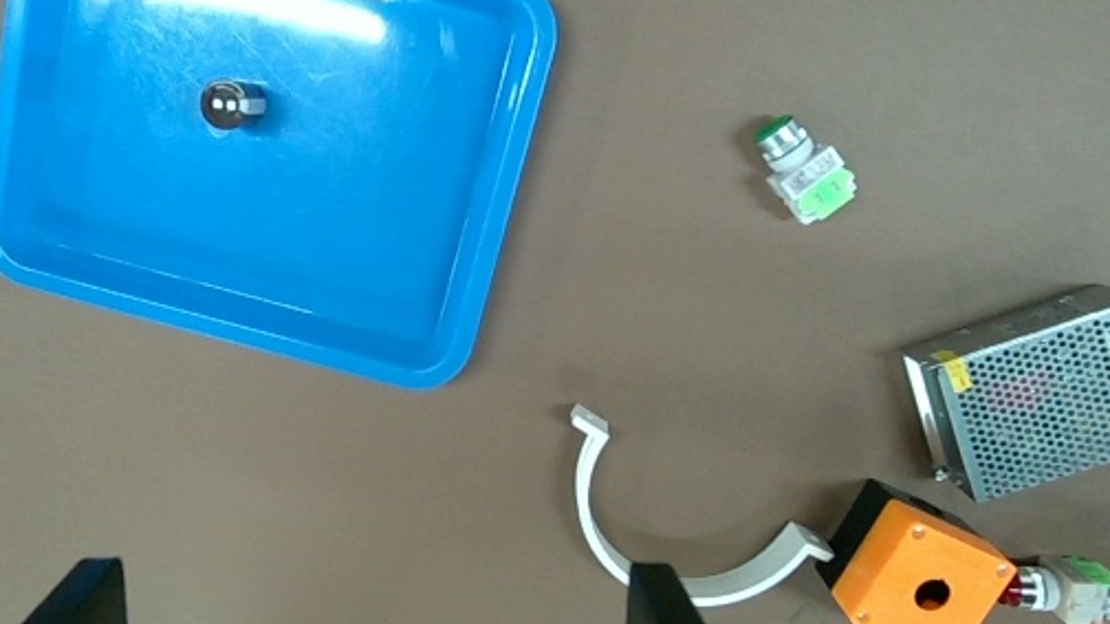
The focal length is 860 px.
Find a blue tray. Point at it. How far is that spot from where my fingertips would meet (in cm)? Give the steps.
Where the fingertips would meet: pixel (376, 610), depth ≈ 16.4 cm
Blue tray: pixel (327, 232), depth ≈ 56.8 cm
Forward = object depth - fingertip depth = 56.8 - 16.4 = 40.4 cm
Right of the fingertips ≈ -5.8 cm
Down from the fingertips ≈ -9.8 cm
Distance = √(forward² + right² + down²) = √(40.4² + (-5.8)² + (-9.8)²) = 42.0 cm
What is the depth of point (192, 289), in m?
0.573
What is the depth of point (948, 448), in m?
0.546
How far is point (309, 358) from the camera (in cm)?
55.9
